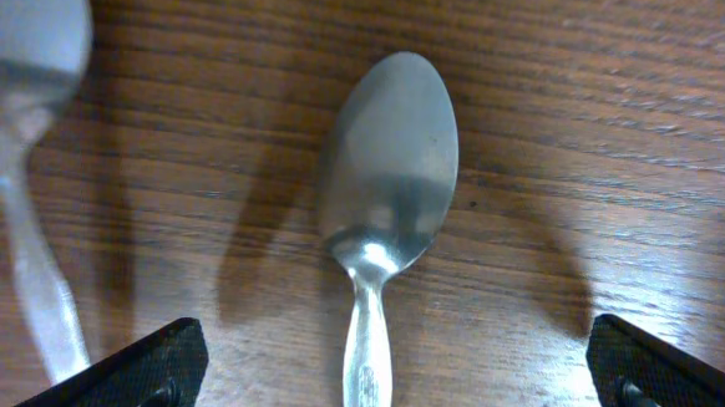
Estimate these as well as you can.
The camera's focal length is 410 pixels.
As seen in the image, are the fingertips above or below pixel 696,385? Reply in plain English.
The fingertips appear above pixel 696,385 in the image.

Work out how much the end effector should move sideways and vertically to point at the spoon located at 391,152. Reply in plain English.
1 millimetre left and 43 millimetres up to line up with the spoon located at 391,152.

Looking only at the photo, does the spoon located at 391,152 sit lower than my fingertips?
No.

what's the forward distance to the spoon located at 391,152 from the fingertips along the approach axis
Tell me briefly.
Close to 8 millimetres.

